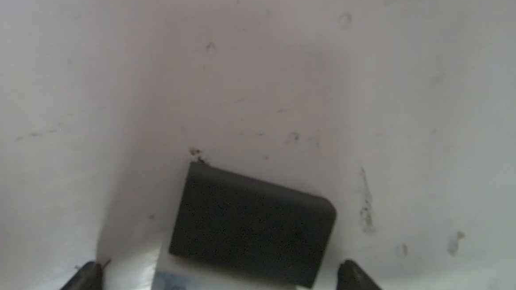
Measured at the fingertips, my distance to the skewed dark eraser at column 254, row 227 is 21 mm.
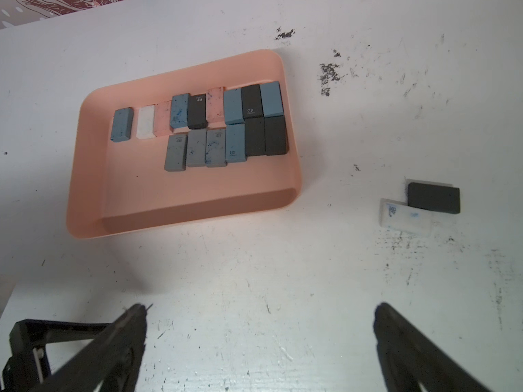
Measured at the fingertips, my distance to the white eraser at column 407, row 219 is 205 mm.
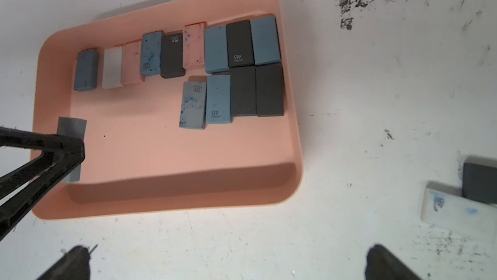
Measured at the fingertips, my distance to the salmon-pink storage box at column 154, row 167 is 210 mm.
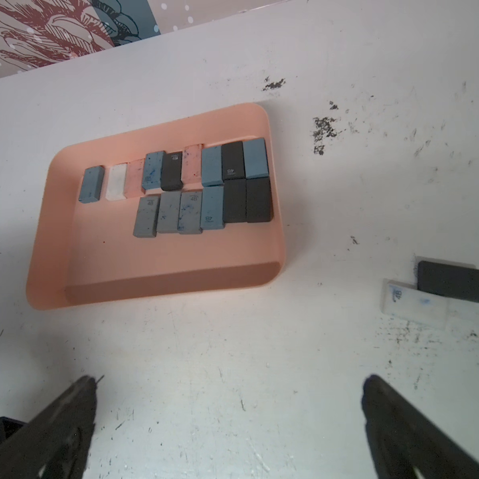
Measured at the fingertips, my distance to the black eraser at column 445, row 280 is 222 mm.
